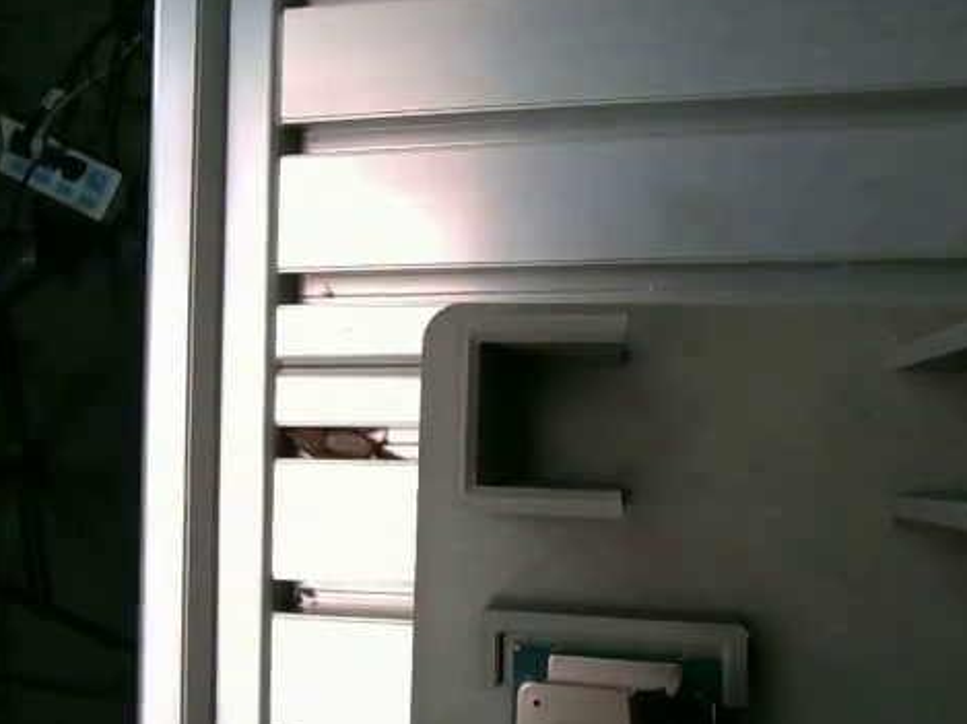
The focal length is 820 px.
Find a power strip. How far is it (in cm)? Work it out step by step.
Location: (91, 188)
Edges: (37, 191), (61, 143)
Apparent size = √((61 - 37)² + (191 - 143)²) = 54 px
Real size ≈ 7.7 cm
Depth = focal length · real size / apparent size = 820 · 7.7 / 54 = 116.9 cm
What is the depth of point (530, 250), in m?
0.200
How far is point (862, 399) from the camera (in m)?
0.175
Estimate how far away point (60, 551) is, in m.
1.160
